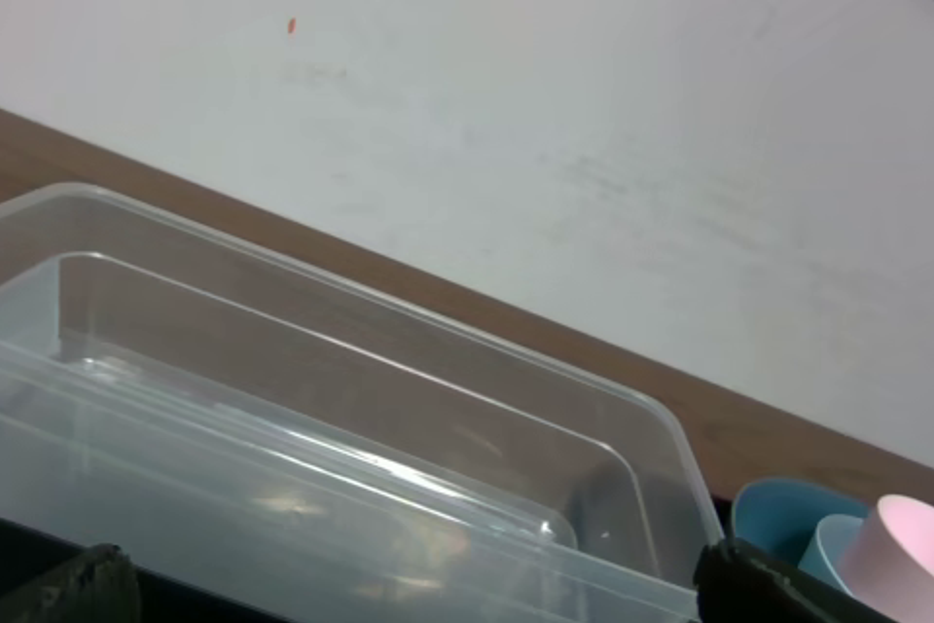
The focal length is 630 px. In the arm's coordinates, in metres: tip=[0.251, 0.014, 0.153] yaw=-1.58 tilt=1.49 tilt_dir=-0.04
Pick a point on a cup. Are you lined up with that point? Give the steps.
Cup: at (921, 567)
Going straight down, the gripper lands: below the image
Gap right in the image: about 0.287 m
Gap up in the image: about 0.140 m
Image right, in the arm's axes = (cos(yaw), sin(yaw)) = (cos(-1.58), sin(-1.58)) = (-0.009, -1.000)
Image up, in the arm's axes = (-sin(yaw), cos(yaw)) = (1.000, -0.009)
Move = gap right * image right + gap up * image up = 0.287 * (-0.009, -1.000) + 0.140 * (1.000, -0.009) = (0.137, -0.288) m
Target = tip + move = (0.251, 0.014) + (0.137, -0.288) = (0.388, -0.274) m
Length of the move = sqrt(0.137^2 + (-0.288)^2) = 0.319 m
Lined up (within 0.02 m)? 0.319 >= 0.02, so no
